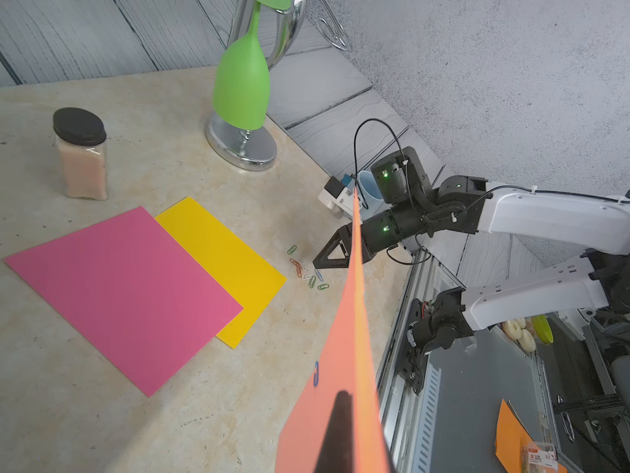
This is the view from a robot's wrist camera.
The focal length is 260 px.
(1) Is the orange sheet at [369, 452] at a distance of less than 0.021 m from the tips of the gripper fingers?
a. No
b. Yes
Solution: a.
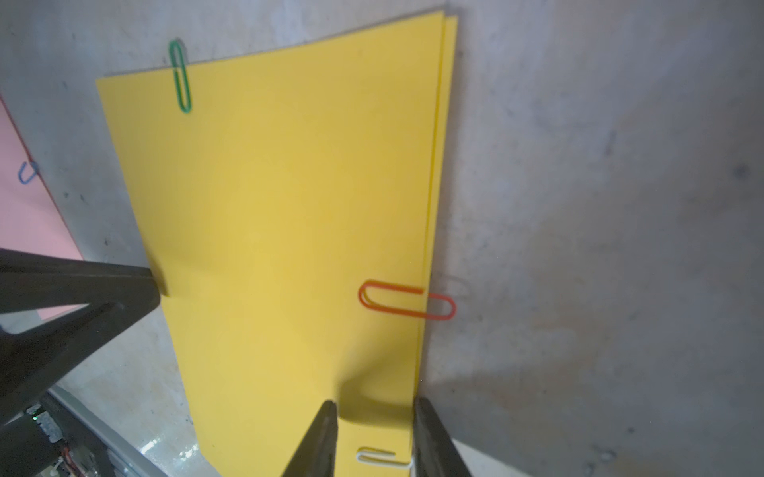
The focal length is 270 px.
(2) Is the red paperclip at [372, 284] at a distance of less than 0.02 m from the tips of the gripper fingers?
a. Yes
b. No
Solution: b.
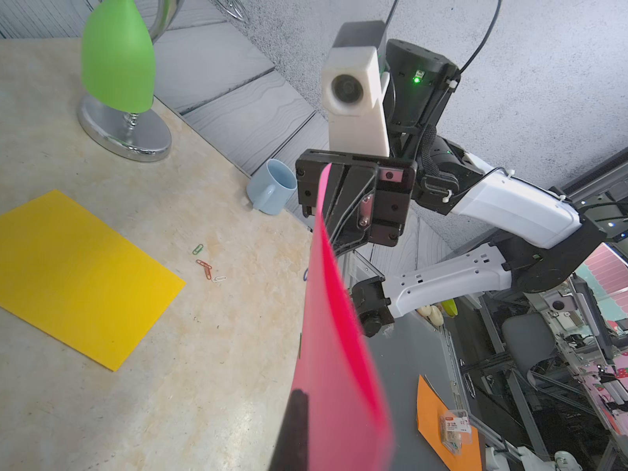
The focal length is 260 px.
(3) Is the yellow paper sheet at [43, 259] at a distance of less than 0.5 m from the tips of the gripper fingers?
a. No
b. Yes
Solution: b.
